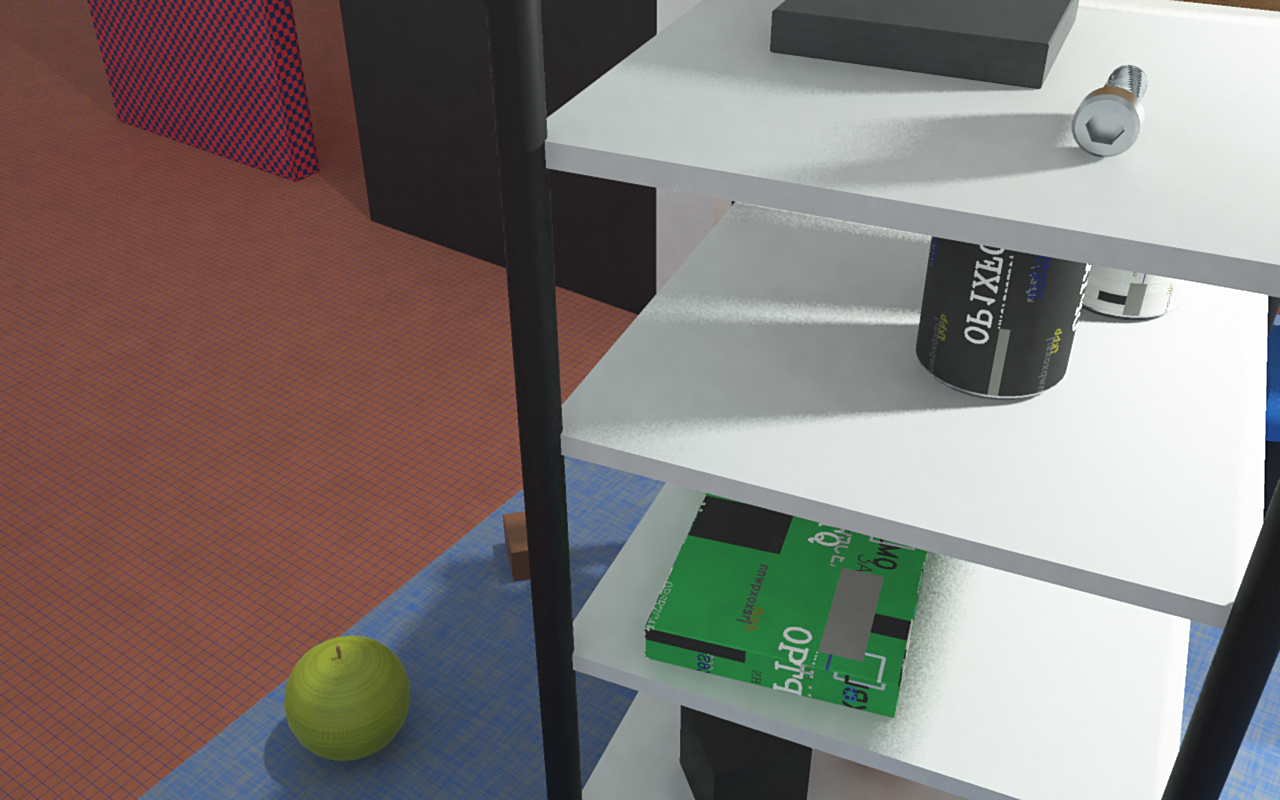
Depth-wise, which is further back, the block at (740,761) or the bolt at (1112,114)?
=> The block is more distant.
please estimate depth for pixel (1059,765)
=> The depth is 587 millimetres.
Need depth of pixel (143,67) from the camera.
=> Looks like 3188 millimetres.
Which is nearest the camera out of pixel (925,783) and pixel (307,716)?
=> Going with pixel (925,783).
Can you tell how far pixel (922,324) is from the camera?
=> Depth: 600 millimetres.
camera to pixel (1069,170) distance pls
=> Close to 458 millimetres.
